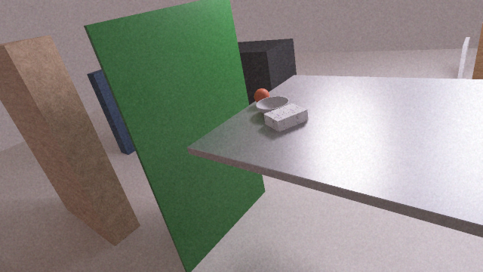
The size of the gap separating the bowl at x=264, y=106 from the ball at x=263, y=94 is 1.8 cm.
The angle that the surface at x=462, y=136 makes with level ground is 0°.
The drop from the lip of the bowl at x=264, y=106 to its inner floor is 3.8 cm.
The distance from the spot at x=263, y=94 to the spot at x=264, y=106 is 6.0 cm.
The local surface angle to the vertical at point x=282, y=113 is 90°.
